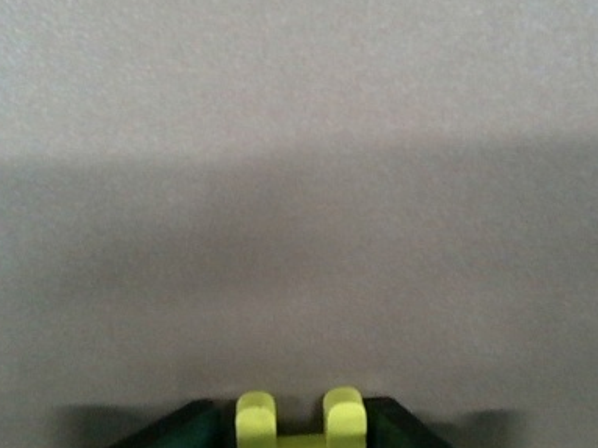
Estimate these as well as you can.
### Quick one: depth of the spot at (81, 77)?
Roughly 5.0 inches from the viewpoint.

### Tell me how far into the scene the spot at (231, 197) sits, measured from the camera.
It's 5.2 inches away.

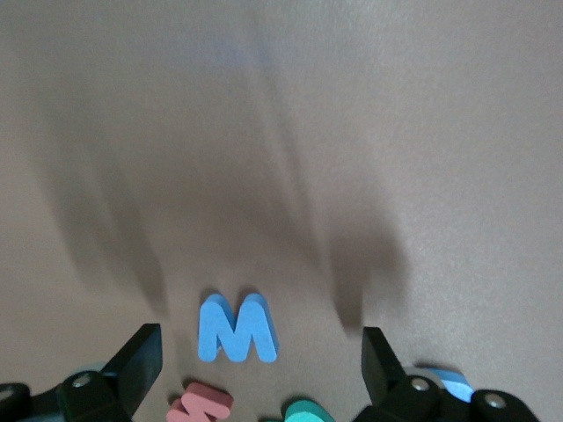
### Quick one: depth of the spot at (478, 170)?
Roughly 5.5 inches from the viewpoint.

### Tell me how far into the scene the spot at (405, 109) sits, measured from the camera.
It's 5.4 inches away.

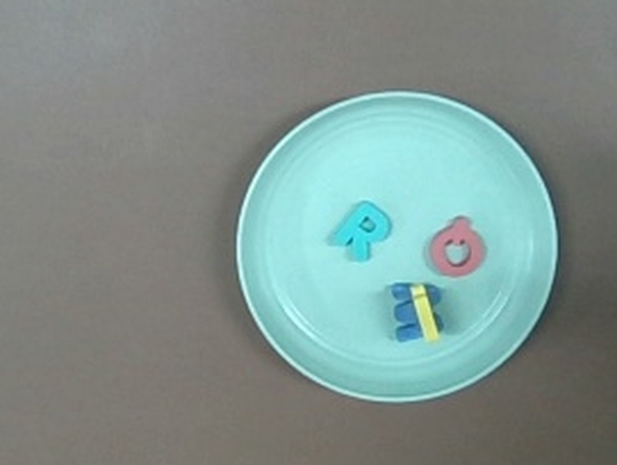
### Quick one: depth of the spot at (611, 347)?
Roughly 23.5 inches from the viewpoint.

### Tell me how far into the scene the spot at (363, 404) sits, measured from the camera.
It's 23.9 inches away.

